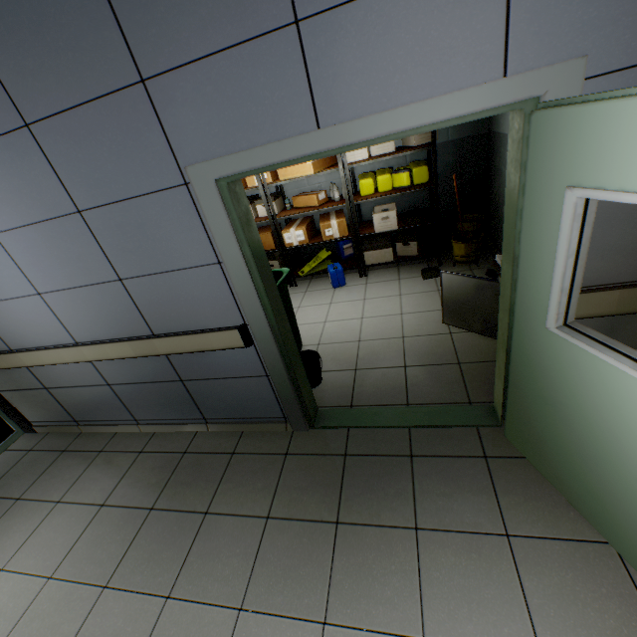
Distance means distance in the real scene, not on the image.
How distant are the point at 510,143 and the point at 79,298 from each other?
302 centimetres

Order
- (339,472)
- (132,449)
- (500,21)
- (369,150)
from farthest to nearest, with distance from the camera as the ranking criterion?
(369,150), (132,449), (339,472), (500,21)

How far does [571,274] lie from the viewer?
1.40 metres

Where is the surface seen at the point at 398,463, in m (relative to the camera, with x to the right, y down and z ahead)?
(0.59, 1.07, 2.35)

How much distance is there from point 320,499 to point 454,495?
895 millimetres

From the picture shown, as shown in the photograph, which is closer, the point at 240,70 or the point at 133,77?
the point at 240,70

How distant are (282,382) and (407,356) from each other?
57.1 inches

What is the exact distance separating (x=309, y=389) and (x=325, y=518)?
37.9 inches

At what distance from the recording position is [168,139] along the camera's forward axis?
5.61 ft

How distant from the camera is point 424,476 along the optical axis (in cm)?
222

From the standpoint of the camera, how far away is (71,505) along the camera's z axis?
2723mm

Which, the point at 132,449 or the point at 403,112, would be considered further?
the point at 132,449

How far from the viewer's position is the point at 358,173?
5.07m

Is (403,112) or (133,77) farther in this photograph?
(133,77)

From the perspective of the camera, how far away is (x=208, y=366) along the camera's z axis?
262cm

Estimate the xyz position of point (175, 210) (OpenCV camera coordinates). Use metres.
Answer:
(-0.86, -0.65, 1.92)

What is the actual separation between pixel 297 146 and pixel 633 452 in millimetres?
2051

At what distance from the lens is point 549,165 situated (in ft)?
4.26

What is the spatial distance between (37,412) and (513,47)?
16.2ft

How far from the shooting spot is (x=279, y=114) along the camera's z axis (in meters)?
1.55

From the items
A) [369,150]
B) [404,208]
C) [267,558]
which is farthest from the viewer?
[404,208]

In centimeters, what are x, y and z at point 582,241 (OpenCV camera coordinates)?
(110, -32, 133)

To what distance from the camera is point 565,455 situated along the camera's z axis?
5.77 feet
